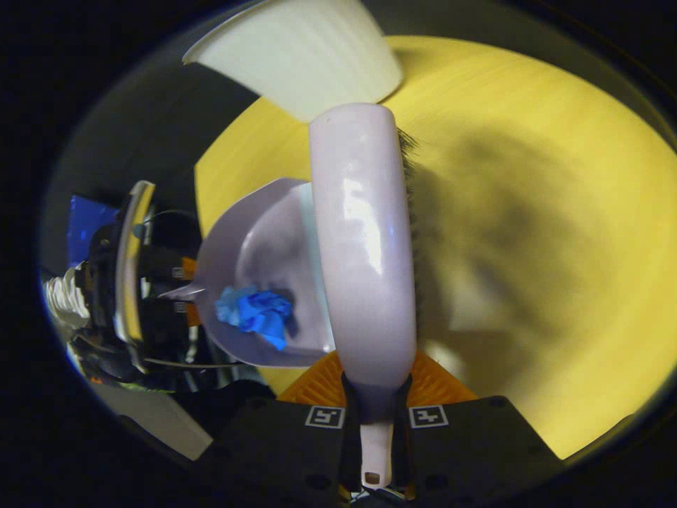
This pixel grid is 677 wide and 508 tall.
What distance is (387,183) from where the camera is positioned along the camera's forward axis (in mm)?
87

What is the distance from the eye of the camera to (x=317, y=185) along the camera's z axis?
0.09m

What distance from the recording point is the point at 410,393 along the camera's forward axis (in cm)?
8.1

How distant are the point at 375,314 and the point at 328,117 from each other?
0.10 meters

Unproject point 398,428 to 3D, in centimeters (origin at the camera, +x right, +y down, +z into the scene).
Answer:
(2.0, 7.1, 5.9)

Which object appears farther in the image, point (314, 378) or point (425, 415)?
point (314, 378)

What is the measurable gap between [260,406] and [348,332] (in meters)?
0.05

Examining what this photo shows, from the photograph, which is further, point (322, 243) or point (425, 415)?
point (322, 243)

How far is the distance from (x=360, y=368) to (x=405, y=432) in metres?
0.04

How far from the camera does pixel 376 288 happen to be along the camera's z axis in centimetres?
8.8

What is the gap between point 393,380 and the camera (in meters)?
0.09

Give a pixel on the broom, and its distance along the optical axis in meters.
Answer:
(362,240), 0.087 meters

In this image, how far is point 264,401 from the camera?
0.07 m

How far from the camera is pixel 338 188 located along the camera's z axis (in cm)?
8.8

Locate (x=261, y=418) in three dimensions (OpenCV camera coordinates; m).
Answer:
(-0.030, 0.065, 0.060)

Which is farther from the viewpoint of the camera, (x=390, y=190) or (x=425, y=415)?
(x=390, y=190)

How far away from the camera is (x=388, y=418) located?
89 millimetres

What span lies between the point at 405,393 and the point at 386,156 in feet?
0.38
